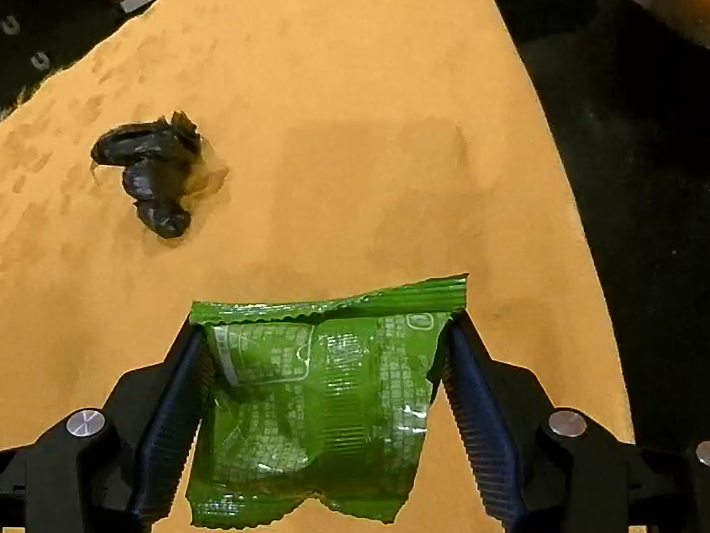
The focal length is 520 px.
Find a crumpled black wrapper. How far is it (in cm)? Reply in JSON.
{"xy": [152, 176], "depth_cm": 27.1}
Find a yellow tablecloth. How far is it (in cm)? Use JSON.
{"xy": [358, 118], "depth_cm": 27.3}
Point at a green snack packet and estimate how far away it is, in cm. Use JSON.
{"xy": [320, 395], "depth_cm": 9.9}
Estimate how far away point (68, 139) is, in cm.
39.8
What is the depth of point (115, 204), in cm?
31.7
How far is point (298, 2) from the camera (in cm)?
37.6
